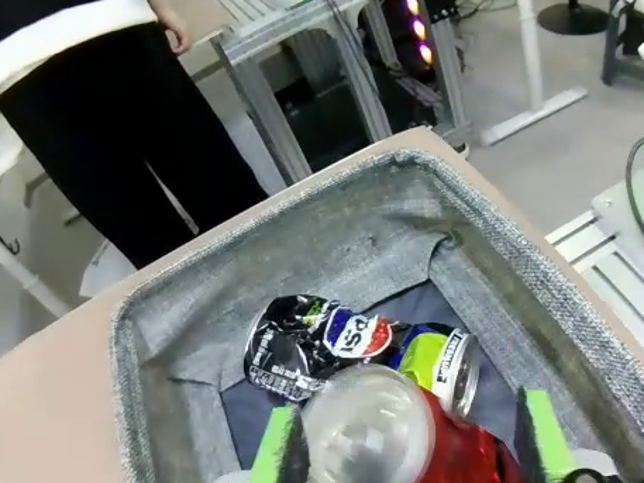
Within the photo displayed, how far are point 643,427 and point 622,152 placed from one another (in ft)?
5.355

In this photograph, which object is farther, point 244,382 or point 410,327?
point 244,382

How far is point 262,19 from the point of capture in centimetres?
121.1

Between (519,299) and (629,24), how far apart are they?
1.999 m

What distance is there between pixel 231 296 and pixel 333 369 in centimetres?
9.1

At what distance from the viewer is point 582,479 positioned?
8.6 centimetres

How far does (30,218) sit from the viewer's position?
241.4 cm

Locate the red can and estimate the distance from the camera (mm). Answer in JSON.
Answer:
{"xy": [410, 463], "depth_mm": 143}

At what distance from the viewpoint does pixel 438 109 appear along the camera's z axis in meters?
1.647

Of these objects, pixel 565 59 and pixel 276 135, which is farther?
pixel 565 59

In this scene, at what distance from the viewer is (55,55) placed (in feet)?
2.225

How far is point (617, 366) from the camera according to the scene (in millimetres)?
176

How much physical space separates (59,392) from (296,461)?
341mm

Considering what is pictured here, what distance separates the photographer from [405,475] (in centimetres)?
14.2

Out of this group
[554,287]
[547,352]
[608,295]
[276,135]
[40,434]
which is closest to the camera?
[554,287]

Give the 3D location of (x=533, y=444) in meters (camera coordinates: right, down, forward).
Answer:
(0.050, 0.047, 0.107)

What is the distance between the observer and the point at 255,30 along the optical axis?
1.172m

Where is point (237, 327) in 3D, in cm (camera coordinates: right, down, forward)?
(-5.5, 5.6, 32.8)
